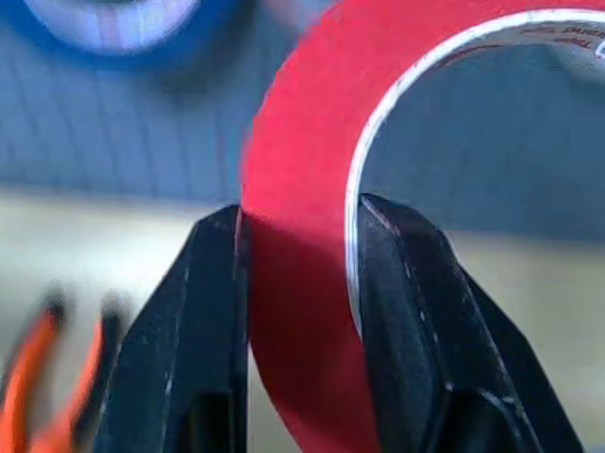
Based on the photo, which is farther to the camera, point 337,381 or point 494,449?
point 337,381

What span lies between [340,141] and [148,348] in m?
0.048

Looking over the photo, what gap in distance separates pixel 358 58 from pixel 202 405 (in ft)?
0.211

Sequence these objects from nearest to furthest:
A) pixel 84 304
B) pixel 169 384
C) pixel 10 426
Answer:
pixel 169 384, pixel 10 426, pixel 84 304

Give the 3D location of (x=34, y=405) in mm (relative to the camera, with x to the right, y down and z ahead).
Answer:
(-142, 95, 290)

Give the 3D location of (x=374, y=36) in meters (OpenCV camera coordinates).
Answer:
(0.013, -0.033, 0.098)

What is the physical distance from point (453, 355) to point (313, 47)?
5.8 cm

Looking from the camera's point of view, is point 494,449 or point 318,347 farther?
point 318,347

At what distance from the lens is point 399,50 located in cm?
9.8

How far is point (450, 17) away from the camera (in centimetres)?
9.8

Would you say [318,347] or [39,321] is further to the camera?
[39,321]

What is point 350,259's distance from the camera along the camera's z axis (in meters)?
0.092

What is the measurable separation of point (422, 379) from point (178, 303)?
0.030 metres

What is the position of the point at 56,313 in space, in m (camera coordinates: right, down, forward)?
(-0.143, 0.051, 0.317)

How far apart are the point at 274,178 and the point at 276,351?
0.092 ft

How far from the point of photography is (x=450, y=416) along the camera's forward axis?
0.211ft

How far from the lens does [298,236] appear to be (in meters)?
0.093

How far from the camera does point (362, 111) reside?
0.315 feet

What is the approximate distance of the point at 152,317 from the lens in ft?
0.226

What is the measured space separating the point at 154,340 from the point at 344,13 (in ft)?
0.214

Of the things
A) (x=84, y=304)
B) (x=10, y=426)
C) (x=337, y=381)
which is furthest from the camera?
(x=84, y=304)

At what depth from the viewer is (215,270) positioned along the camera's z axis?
0.239 ft

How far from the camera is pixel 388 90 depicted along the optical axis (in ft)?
0.317
